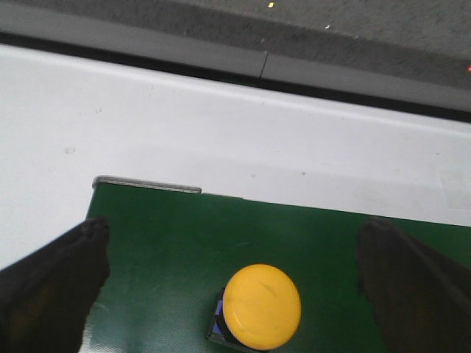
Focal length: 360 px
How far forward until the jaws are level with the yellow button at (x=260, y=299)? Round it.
2 inches.
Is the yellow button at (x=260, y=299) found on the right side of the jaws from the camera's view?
Yes.
